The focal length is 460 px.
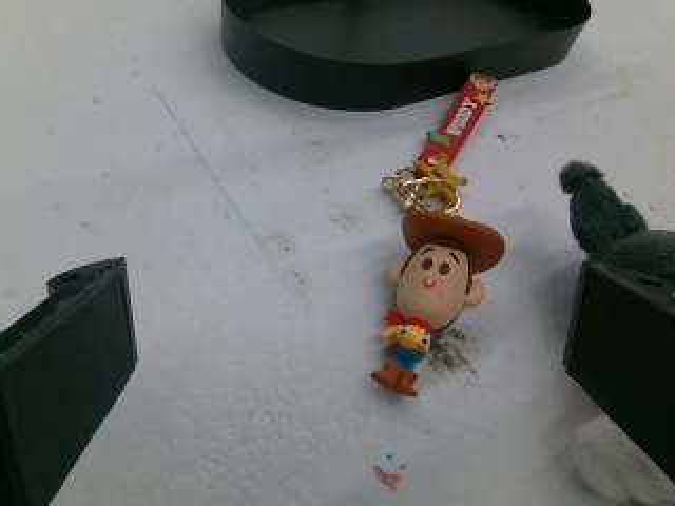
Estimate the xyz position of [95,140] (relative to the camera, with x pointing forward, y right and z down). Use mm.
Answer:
(215, -118, -55)

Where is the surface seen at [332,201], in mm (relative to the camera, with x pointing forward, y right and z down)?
(218, -3, -25)

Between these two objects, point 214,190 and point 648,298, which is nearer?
point 648,298

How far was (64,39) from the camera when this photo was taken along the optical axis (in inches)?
10.47

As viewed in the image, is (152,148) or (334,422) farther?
(152,148)

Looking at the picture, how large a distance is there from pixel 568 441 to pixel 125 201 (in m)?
0.20

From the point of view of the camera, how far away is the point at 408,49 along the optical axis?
328 millimetres

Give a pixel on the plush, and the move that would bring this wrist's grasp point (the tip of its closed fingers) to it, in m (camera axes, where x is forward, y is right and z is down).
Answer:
(667, 262), offset (0.042, 0.106, -0.004)

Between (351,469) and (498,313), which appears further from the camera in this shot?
(498,313)

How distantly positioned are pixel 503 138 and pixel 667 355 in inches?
8.89

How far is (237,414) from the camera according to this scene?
14.7 centimetres

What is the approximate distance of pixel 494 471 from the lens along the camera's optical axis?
152mm

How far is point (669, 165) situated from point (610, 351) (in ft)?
0.88

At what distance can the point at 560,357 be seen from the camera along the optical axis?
0.19 m

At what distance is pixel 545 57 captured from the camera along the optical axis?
0.34 metres

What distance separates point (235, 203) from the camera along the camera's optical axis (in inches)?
8.08

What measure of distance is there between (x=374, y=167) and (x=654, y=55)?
319mm

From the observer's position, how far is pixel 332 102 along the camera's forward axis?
0.864ft
